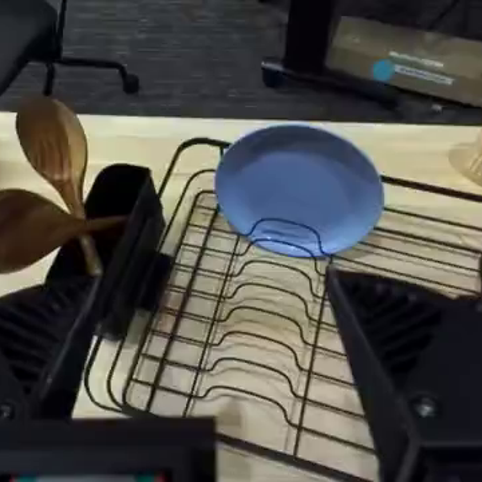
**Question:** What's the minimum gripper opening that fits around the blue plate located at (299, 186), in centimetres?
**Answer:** Around 17.4 cm across.

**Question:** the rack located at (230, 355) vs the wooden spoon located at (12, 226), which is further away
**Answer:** My answer is the rack.

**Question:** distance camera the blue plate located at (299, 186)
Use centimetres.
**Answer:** Looks like 53.0 cm.

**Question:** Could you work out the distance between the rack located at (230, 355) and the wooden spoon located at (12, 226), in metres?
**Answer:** My estimate is 0.270 m.

